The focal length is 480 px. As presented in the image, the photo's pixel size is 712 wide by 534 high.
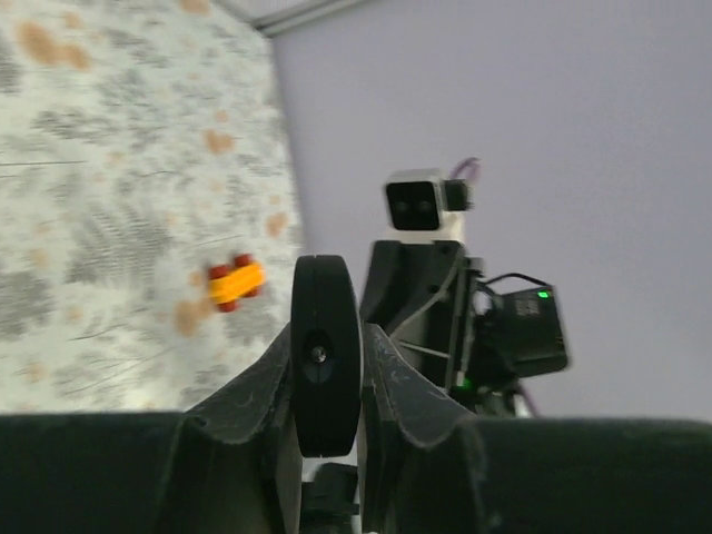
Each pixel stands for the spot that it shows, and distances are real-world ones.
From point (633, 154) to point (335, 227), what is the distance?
51.2 centimetres

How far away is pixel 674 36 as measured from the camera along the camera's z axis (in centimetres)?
72.1

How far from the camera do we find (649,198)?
0.749 metres

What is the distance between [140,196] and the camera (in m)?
0.531

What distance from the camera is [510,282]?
82.1 centimetres

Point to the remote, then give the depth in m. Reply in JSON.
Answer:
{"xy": [326, 357], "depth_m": 0.093}

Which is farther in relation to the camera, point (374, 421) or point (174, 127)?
point (174, 127)

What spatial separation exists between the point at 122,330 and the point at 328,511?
322 millimetres

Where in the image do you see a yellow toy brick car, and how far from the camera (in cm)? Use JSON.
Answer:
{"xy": [236, 280], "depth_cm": 63.6}

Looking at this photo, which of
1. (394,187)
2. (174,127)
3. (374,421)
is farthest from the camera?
(174,127)

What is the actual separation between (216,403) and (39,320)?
0.399 m

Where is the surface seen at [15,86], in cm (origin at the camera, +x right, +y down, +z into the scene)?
(-29.9, -15.8, 40.8)

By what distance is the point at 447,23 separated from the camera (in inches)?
32.46

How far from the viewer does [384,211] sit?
2.927ft

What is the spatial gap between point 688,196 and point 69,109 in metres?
0.830

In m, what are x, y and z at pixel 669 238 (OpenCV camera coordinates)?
(0.482, -0.044, 0.744)

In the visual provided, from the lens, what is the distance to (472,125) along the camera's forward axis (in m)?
0.828

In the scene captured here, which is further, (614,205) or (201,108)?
(614,205)

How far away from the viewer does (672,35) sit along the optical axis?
28.41 inches
